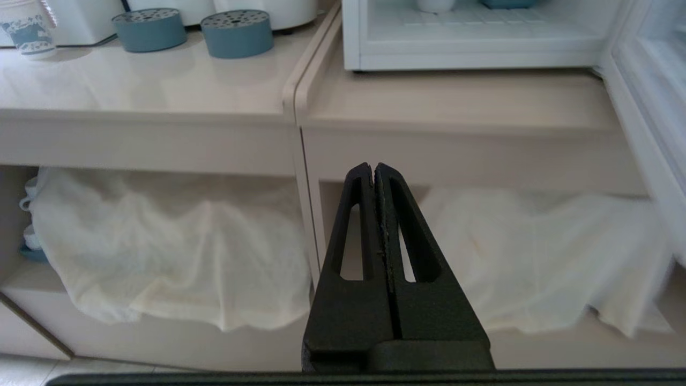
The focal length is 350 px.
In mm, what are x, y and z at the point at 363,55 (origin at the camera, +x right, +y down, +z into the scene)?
(25, -189, 475)

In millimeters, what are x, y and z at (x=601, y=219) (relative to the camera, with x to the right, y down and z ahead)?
(442, 45, 596)

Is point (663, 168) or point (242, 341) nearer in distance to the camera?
point (663, 168)

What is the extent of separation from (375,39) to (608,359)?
80.1 centimetres

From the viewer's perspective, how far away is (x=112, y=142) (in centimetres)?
49.1

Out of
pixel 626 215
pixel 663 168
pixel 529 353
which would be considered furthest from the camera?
pixel 529 353

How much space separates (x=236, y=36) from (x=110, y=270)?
652 mm

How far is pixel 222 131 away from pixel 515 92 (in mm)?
388

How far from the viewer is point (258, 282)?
2.537ft

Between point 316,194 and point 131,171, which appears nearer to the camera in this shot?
point 316,194

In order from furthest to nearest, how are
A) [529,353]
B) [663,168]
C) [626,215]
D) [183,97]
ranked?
[529,353], [626,215], [183,97], [663,168]

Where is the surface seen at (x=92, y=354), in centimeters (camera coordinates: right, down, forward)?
(-78.3, 49.9, 106.3)

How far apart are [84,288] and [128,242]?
0.520ft

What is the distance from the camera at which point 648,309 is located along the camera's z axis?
2.440 feet

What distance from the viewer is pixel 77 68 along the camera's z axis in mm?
578

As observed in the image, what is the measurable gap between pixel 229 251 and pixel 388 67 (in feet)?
1.67

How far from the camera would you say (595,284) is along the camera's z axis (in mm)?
671

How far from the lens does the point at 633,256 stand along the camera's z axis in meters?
0.63

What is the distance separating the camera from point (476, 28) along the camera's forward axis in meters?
0.49

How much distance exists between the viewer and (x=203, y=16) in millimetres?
717

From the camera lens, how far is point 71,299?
0.81 m

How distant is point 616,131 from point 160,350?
1.14m

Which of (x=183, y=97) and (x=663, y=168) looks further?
(x=183, y=97)
